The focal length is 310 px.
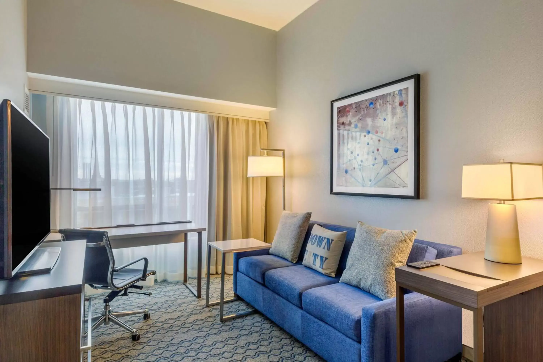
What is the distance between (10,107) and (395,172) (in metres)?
2.48

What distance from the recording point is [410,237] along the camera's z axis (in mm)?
2070

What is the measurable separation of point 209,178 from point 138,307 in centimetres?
172

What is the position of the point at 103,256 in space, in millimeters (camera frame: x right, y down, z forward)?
(-1270, 570, 2371)

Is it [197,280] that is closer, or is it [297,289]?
[297,289]

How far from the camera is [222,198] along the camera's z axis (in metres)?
4.14

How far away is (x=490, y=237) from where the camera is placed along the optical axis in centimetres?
179

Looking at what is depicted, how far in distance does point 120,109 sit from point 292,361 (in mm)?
3165

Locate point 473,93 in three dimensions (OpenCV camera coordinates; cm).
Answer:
(138, -60, 214)

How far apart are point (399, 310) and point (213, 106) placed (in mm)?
3295

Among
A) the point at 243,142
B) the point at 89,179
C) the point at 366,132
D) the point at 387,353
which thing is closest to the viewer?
the point at 387,353

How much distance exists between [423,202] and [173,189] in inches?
113

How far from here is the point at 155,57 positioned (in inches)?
138

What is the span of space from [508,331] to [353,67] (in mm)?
2412

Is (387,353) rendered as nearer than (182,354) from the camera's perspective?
Yes

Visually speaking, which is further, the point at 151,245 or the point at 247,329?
the point at 151,245

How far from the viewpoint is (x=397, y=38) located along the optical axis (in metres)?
2.63

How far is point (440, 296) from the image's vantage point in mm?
1498

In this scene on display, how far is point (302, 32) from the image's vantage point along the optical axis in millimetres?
3789

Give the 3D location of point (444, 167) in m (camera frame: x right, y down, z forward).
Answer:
(1.27, -0.10, 2.30)

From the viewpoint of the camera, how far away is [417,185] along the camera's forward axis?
8.01ft

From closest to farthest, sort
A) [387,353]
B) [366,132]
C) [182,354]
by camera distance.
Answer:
[387,353], [182,354], [366,132]

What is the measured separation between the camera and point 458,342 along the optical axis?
2.09m
